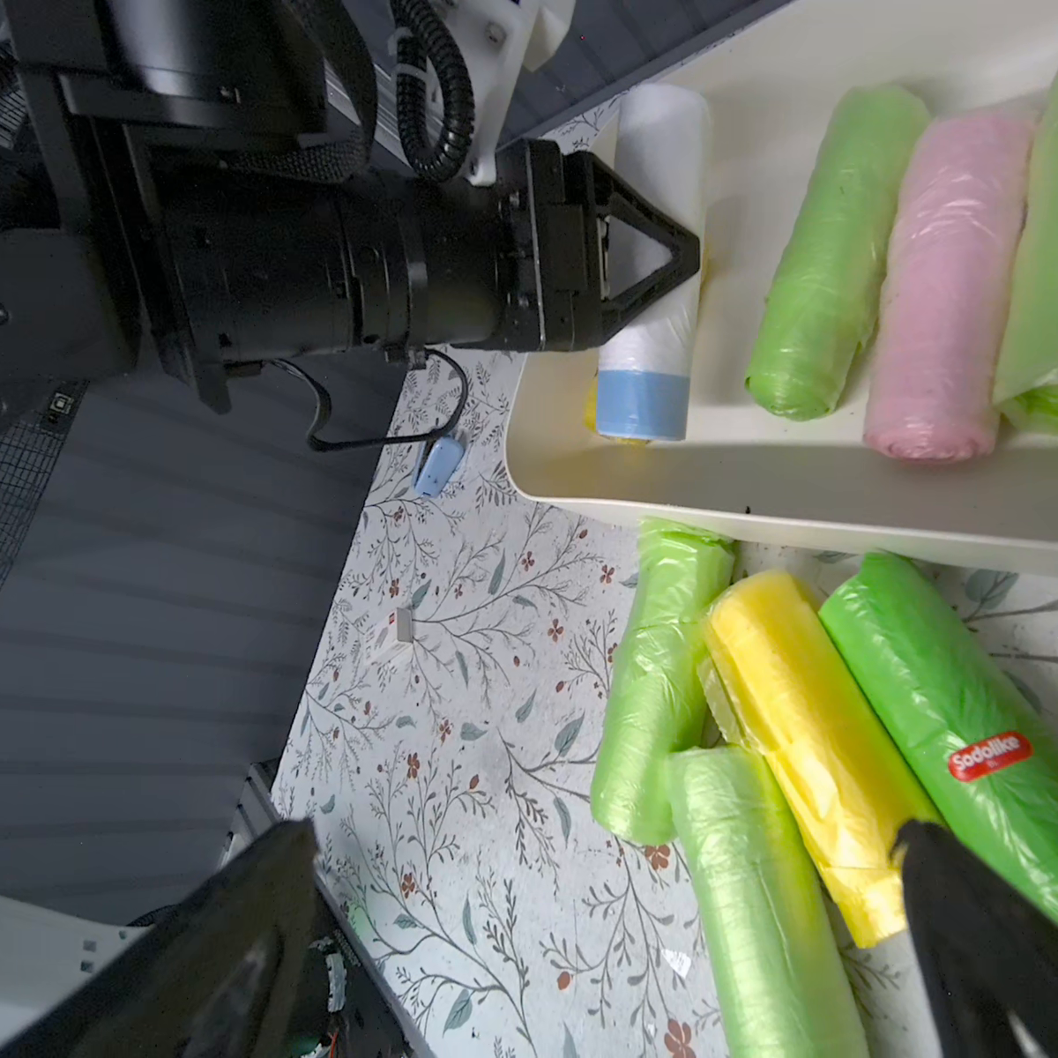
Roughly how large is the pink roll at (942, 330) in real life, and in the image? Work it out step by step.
Actual size ≈ 13.9 cm
Endpoints: (926, 461), (970, 112)
Size in the image = √((970 − 926)² + (461 − 112)²) = 352 px
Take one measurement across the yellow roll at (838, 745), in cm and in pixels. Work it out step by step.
Actual size ≈ 4.4 cm
Endpoints: (778, 781), (879, 722)
Size in the image = √((879 − 778)² + (781 − 722)²) = 117 px
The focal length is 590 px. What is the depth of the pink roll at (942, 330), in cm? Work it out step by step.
Depth = focal length × actual size / size in the image = 590 × 13.9 / 352 = 23.3 cm
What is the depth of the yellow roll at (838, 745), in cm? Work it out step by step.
Depth = focal length × actual size / size in the image = 590 × 4.4 / 117 = 22.2 cm
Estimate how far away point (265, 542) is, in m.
0.668
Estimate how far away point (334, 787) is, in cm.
54.3
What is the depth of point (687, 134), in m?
0.263
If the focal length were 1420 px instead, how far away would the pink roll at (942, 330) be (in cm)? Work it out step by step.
Depth = focal length × actual size / size in the image = 1420 × 13.9 / 352 = 56.1 cm
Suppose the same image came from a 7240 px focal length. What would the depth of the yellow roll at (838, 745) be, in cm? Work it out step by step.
Depth = focal length × actual size / size in the image = 7240 × 4.4 / 117 = 272.3 cm
